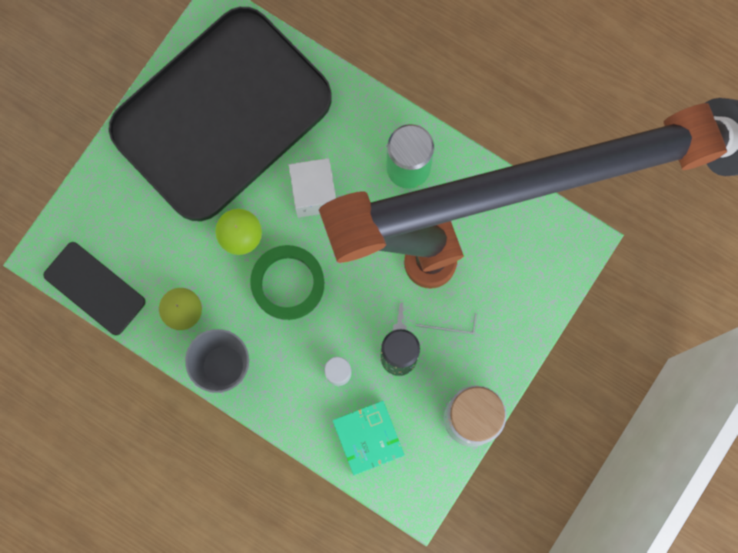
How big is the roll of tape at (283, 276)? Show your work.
Actual span: about 10.9 cm
Edges: (270, 249), (304, 315)
Apparent span = sqrt((304 - 270)^2 + (315 - 249)^2) = 74 px
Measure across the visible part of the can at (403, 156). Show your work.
Actual span: about 6.3 cm
Edges: (387, 156), (432, 156)
Apparent span = 432 - 387 = 45 px
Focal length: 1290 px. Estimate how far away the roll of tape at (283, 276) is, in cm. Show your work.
Distance = focal length * actual span / apparent span = 1290 * 10.9 / 74 = 190.0 cm
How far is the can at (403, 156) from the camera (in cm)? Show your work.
Distance = focal length * actual span / apparent span = 1290 * 6.3 / 45 = 180.6 cm
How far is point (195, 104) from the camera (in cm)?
194.4
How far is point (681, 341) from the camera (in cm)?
251.2
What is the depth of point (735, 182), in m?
2.56
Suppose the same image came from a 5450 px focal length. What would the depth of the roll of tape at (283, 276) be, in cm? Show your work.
Distance = focal length * actual span / apparent span = 5450 * 10.9 / 74 = 802.8 cm
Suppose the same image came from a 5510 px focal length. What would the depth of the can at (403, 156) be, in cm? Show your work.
Distance = focal length * actual span / apparent span = 5510 * 6.3 / 45 = 771.4 cm
